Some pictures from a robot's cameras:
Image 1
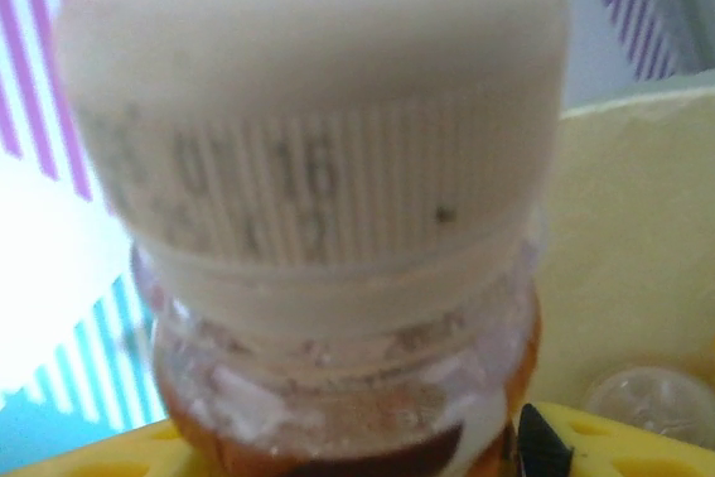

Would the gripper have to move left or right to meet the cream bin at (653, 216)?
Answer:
right
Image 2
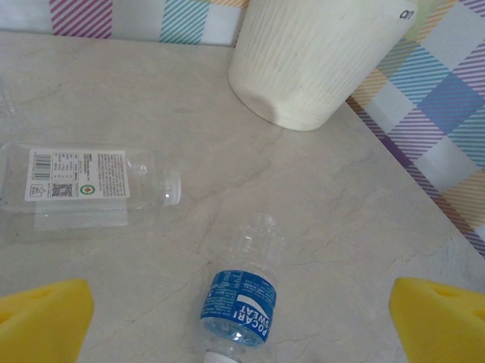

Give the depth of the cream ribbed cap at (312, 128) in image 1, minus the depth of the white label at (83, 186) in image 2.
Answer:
-0.219m
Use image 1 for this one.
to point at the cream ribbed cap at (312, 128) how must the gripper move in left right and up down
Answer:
left by 0.008m and up by 0.060m
